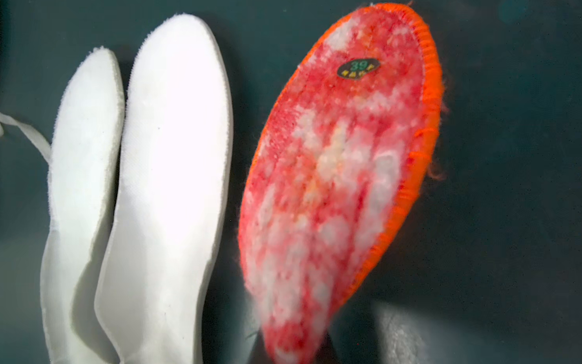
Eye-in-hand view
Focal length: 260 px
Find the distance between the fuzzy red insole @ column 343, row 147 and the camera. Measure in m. ~0.089 m
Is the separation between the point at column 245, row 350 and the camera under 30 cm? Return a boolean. True
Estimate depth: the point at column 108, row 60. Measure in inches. ~6.9 in
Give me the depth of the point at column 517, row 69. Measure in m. ~0.120 m
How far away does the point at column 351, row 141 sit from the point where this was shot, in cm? ~8.9 cm
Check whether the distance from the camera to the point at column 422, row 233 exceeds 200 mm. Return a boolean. False
